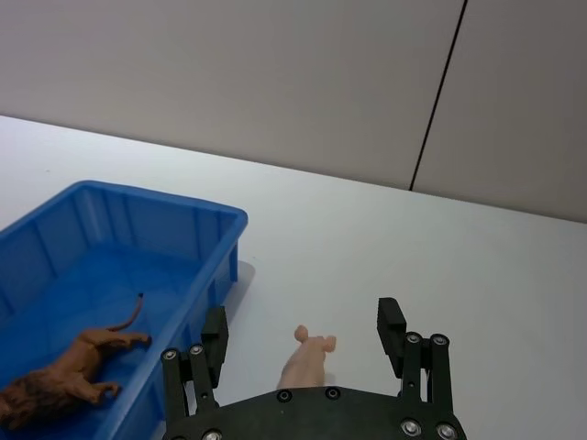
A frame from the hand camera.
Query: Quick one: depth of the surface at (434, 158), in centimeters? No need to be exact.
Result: 50cm
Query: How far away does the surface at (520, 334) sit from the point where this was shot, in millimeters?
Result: 326mm
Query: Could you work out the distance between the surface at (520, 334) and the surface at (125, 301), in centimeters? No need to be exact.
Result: 36cm
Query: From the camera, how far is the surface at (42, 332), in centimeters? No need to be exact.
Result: 29cm
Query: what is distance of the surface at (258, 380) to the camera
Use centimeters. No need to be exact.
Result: 27cm
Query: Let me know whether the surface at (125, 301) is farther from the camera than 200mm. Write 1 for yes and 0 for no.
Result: 1
